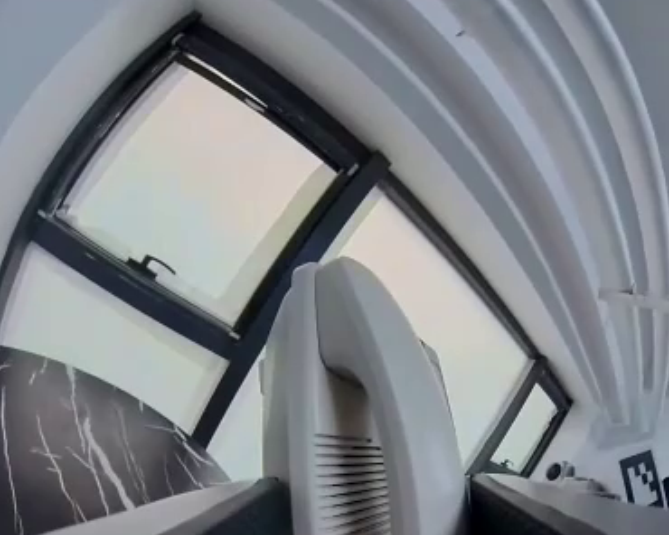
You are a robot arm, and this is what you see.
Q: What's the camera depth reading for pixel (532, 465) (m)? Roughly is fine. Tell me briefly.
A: Around 1.5 m.
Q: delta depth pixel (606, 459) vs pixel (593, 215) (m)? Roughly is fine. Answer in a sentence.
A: That's about 0.7 m.
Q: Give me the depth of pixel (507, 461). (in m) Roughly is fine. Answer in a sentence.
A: Pixel (507, 461) sits about 1.5 m away.
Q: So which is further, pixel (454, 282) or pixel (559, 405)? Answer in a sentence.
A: My answer is pixel (559, 405).
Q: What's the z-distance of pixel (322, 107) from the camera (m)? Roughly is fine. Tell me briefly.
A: Roughly 1.0 m.
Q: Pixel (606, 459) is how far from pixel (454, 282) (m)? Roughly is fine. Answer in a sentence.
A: They're about 2.9 m apart.
